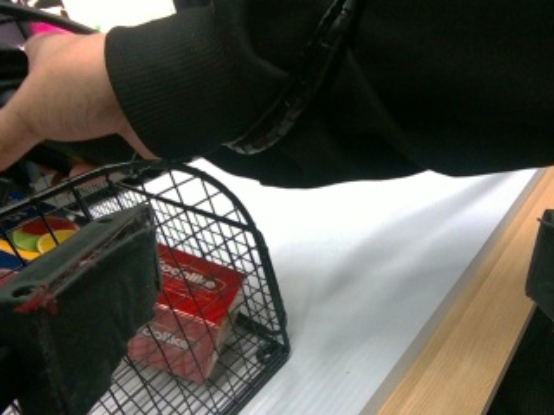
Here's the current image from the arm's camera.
In camera coordinates, point column 471, row 306 has a depth of 11 in.
From the camera, point column 492, row 279 is more distant than point column 186, row 95 by 6 in.
The z-distance from the camera to point column 496, row 249 is 13 in.
From the viewpoint of this photo, the red box at column 193, row 312 is 9 in away.
From the look of it, point column 464, row 80 is 5 in from the camera.
Measured in 3D, the distance from the red box at column 193, row 312 to point column 464, row 80 is 7 in.
Point column 101, row 237 lies at roughly 3 in from the camera.
